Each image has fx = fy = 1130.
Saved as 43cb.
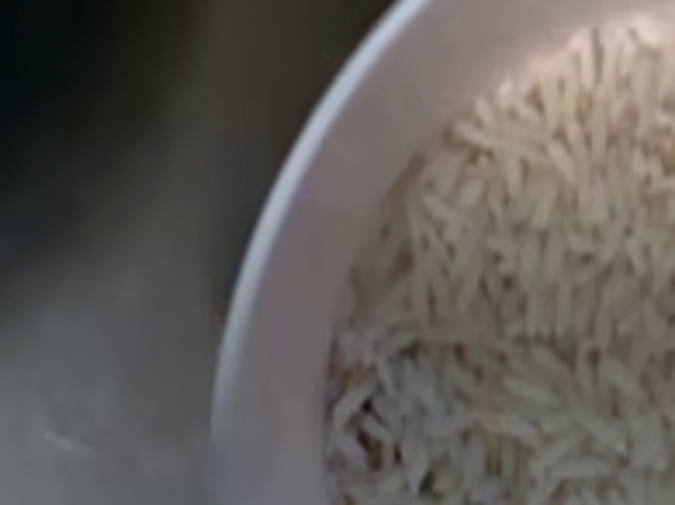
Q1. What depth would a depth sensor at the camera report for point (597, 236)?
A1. approx. 0.136 meters

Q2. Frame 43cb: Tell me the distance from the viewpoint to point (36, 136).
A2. approx. 0.143 meters

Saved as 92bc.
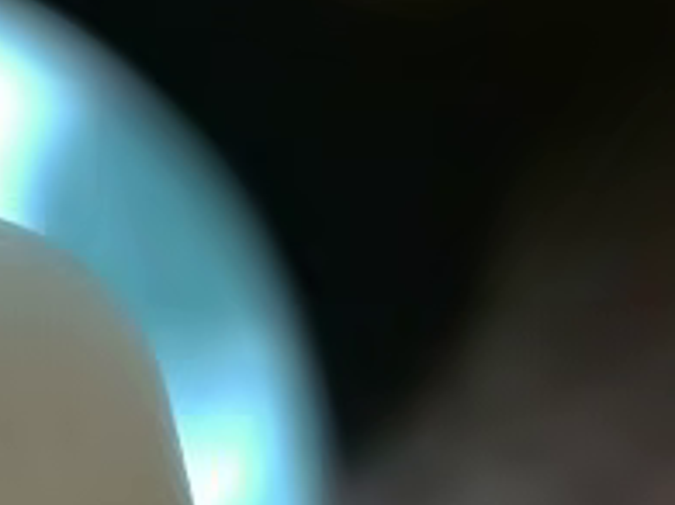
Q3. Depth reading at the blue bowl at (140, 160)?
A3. approx. 0.167 meters

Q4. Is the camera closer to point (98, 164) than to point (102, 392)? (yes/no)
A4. no

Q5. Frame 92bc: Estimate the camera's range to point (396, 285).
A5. approx. 0.168 meters

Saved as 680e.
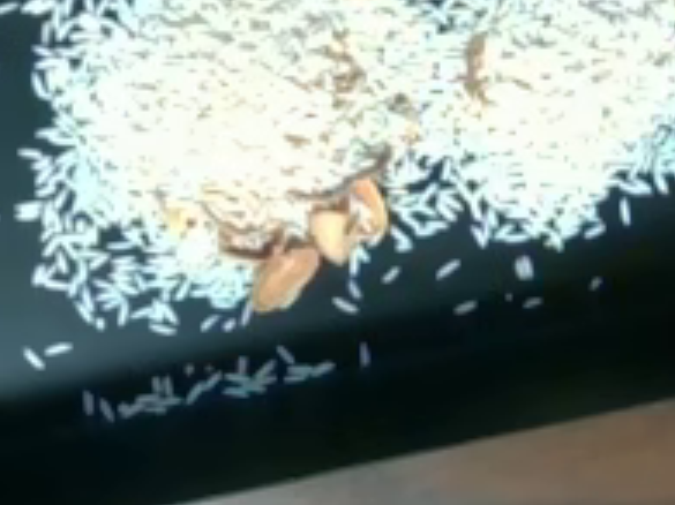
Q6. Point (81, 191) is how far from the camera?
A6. approx. 0.278 meters

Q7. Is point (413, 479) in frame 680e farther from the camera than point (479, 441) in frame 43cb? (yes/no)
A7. yes

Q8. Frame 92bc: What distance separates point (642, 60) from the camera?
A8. approx. 0.156 meters

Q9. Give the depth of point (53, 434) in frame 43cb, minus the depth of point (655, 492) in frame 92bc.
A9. -0.026 meters

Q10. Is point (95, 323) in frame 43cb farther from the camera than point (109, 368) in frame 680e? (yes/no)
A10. no

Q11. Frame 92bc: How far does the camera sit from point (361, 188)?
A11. approx. 0.165 meters

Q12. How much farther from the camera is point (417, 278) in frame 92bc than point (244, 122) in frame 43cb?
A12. 0.024 meters

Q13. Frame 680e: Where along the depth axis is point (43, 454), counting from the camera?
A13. approx. 0.285 meters

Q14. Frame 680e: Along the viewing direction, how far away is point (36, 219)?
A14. approx. 0.278 meters

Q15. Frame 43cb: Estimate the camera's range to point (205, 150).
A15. approx. 0.144 meters

